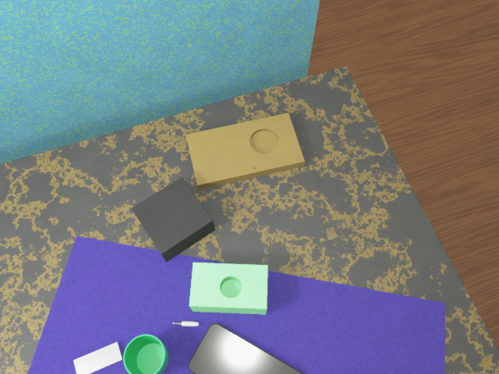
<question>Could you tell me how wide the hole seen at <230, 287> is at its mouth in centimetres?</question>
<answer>3.2 centimeters.</answer>
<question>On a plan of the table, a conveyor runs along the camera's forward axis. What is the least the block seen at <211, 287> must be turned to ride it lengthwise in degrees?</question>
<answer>87°.</answer>
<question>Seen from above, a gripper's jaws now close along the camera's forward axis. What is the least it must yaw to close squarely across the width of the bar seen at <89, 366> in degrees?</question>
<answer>23°.</answer>
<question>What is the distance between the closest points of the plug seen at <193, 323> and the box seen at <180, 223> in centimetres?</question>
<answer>9.4 centimeters.</answer>
